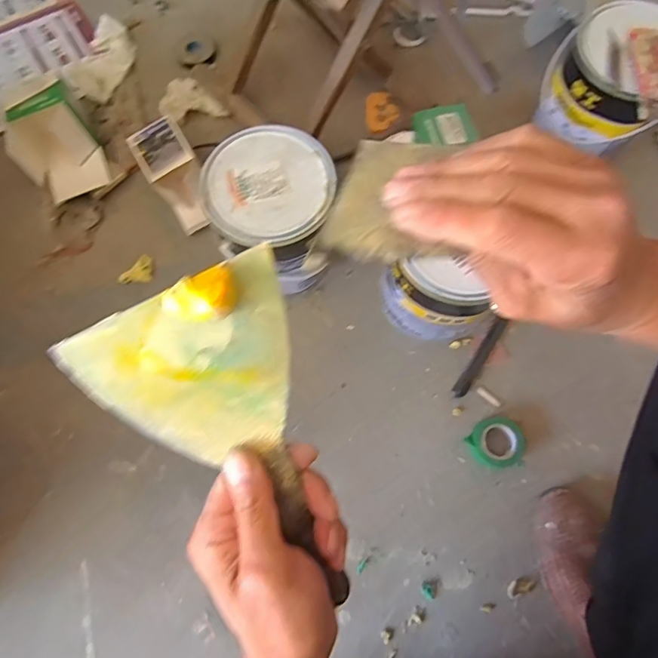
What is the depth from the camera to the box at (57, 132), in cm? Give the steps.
Edges: (21, 83), (81, 195)
Physical span parallel to the image plane ≈ 18.3 cm
Span in the image = √((81 − 21)² + (195 − 83)²) = 127 px
Focal length ≈ 480 px
Depth = focal length × physical span ÷ span in the image = 480 × 18.3 ÷ 127 = 69.2 cm
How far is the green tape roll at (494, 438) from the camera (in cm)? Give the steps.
Edges: (463, 440), (525, 440)
Physical span parallel to the image plane ≈ 7.9 cm
Span in the image = 525 − 463 = 62 px
Depth = focal length × physical span ÷ span in the image = 480 × 7.9 ÷ 62 = 61.2 cm
